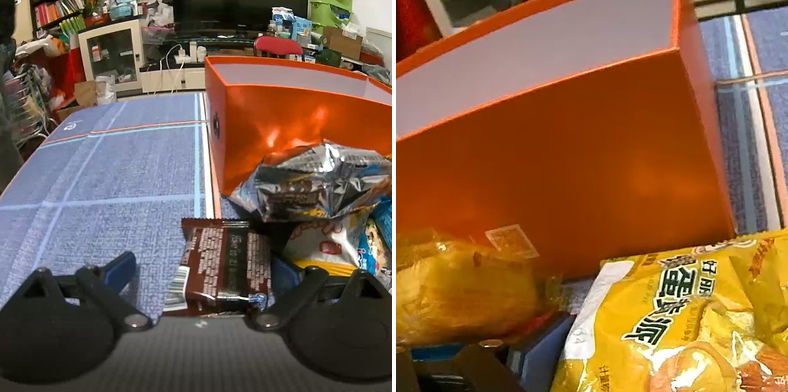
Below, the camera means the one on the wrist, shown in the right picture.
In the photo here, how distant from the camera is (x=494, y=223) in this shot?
0.201 meters

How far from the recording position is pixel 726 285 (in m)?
0.144

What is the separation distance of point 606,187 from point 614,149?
0.019 metres

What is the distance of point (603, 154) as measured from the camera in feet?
0.563

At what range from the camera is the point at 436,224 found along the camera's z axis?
21.0 centimetres

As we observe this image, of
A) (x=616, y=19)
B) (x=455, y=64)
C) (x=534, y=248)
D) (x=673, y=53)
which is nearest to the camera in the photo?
(x=673, y=53)

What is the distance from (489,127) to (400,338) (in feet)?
0.292

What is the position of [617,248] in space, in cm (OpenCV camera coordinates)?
(1.1, 2.3, 20.4)

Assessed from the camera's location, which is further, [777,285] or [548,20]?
[548,20]

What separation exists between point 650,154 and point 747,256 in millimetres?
52

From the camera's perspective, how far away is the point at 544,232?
20.1cm

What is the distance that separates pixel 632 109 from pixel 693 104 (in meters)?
0.022

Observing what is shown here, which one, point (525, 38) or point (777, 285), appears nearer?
point (777, 285)

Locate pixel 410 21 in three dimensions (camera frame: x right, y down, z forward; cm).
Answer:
(-75.8, -68.6, 163.6)

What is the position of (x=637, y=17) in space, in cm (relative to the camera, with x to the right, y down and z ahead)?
(2.6, -11.9, 28.7)

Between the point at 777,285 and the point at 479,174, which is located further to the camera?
the point at 479,174

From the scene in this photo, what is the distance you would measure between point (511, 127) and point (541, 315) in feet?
0.281

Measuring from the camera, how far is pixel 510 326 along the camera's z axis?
185 millimetres

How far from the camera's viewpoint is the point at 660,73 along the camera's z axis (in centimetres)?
15.0

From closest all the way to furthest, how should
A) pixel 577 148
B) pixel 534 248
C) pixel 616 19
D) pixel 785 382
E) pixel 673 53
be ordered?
pixel 785 382 < pixel 673 53 < pixel 577 148 < pixel 534 248 < pixel 616 19

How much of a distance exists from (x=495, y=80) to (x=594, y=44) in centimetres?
8.5

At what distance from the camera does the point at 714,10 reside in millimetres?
1332

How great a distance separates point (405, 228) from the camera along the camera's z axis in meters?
0.216
